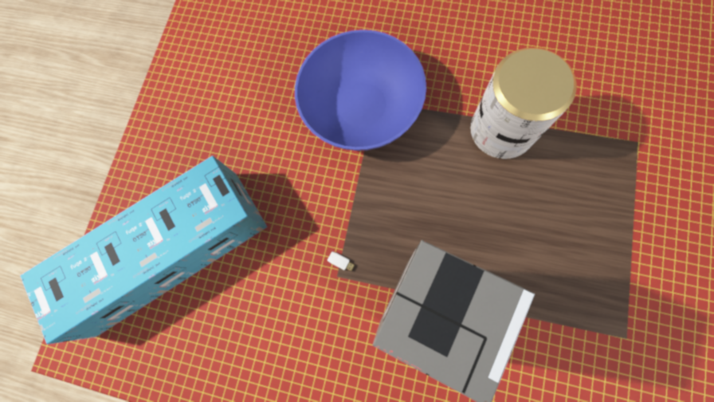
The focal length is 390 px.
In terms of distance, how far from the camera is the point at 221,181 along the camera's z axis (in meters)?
0.402

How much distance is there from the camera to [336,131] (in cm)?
46.5

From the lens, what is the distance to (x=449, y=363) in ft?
0.716

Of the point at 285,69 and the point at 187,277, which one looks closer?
the point at 187,277

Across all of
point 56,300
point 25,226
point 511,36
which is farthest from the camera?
point 25,226

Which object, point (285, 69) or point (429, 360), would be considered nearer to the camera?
point (429, 360)

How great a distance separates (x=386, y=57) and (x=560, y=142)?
0.227 metres

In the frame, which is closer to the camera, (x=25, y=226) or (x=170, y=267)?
(x=170, y=267)

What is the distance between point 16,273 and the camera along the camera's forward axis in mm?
1110

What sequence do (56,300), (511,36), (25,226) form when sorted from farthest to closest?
(25,226) > (511,36) > (56,300)

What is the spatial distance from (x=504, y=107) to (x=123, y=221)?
39.3 cm

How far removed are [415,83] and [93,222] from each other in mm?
424

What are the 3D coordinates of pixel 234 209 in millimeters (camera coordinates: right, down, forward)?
(-124, 9, 394)

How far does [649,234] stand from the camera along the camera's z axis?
1.373 ft

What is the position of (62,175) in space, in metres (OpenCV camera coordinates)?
(-0.889, -0.076, 1.170)

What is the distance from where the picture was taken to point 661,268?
41.0 cm

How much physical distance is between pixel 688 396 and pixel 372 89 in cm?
46.0

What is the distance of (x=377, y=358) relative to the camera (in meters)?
0.412

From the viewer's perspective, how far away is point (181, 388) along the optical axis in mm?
421

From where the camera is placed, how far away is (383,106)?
473 millimetres

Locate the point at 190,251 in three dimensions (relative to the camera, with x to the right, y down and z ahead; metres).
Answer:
(-0.167, 0.051, 0.387)

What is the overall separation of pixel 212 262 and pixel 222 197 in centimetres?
9.7

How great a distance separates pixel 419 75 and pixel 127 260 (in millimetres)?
368
